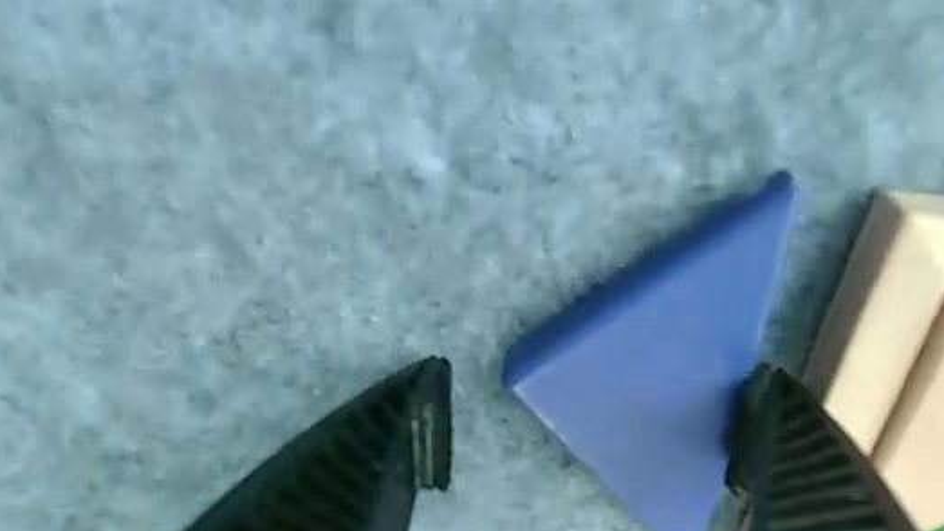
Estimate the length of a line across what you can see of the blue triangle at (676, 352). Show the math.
Real span ~ 3.0 cm
Endpoints: (549, 318), (748, 372)
Apparent span = sqrt((748 - 549)**2 + (372 - 318)**2) = 206 px
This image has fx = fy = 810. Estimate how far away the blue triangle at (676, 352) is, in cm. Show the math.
Depth = focal length * real span / apparent span = 810 * 3.0 / 206 = 11.8 cm
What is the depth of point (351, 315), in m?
0.12
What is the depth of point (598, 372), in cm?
11.9
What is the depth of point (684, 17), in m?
0.10
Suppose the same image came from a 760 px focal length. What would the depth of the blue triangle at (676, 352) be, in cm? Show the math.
Depth = focal length * real span / apparent span = 760 * 3.0 / 206 = 11.1 cm
